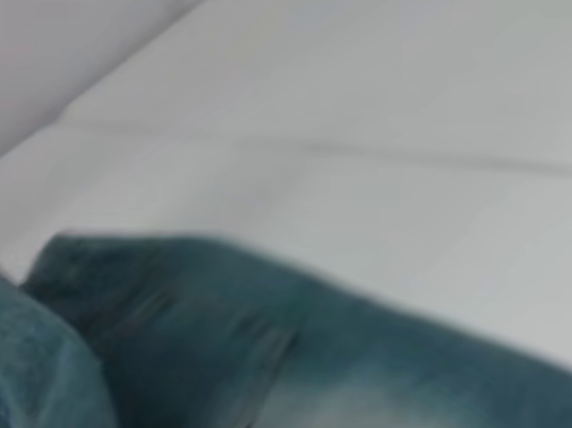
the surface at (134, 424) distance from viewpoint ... 16 in
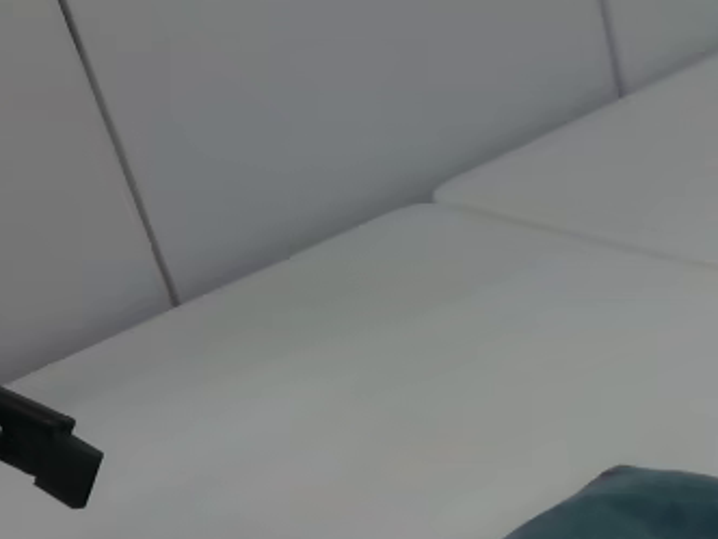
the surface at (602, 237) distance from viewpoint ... 32 in
